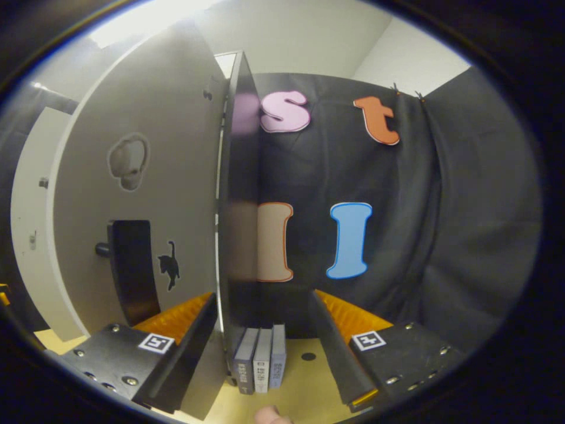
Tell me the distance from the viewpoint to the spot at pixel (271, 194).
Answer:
Approximately 25.2 inches
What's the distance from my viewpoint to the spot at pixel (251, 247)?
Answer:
Approximately 20.1 inches
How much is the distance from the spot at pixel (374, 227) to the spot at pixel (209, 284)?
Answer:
Approximately 23.2 inches
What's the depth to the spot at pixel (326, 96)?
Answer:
Approximately 25.0 inches
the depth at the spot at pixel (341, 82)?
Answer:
Approximately 25.2 inches
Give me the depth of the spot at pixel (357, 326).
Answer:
Approximately 3.3 inches
